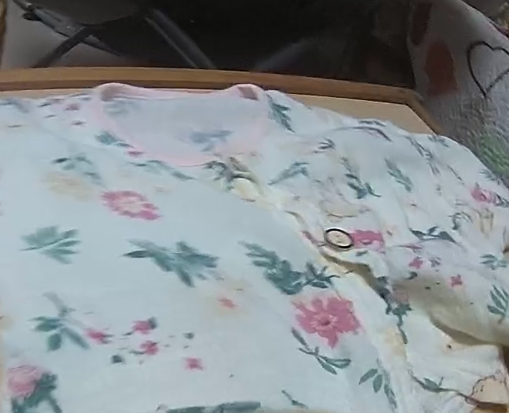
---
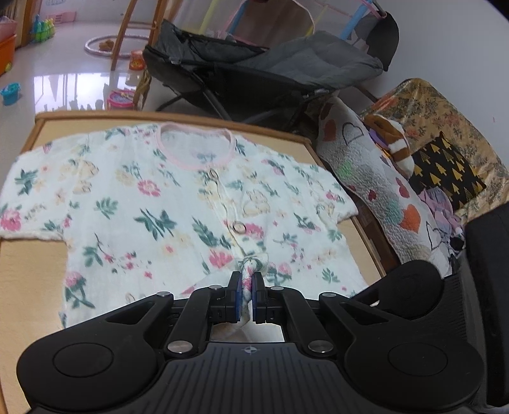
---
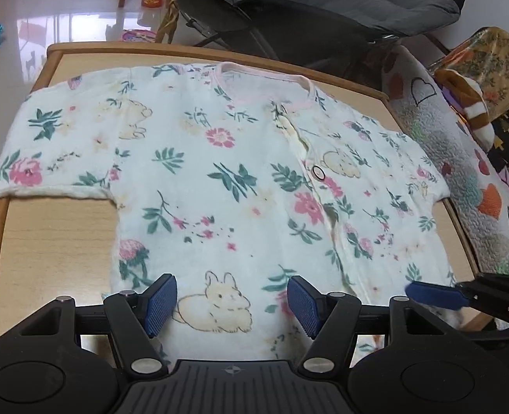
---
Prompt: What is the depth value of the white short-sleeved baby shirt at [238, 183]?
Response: 0.213 metres.

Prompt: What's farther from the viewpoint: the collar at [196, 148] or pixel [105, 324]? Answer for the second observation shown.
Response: The collar at [196, 148].

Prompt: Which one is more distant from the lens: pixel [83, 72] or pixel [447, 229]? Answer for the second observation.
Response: Pixel [83, 72].

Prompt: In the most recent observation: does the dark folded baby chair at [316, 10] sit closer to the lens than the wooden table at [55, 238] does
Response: No.

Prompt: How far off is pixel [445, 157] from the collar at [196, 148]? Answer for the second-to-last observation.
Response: 1.228 metres.

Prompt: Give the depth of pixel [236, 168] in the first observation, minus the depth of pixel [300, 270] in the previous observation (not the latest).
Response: 0.078 metres.

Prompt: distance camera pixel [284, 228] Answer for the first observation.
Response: 0.298 metres.

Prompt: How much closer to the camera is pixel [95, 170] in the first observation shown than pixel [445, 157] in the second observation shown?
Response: 0.595 metres.

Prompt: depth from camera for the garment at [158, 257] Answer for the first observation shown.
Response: 0.252 metres.

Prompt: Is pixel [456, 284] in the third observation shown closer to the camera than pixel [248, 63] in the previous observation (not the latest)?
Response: Yes.

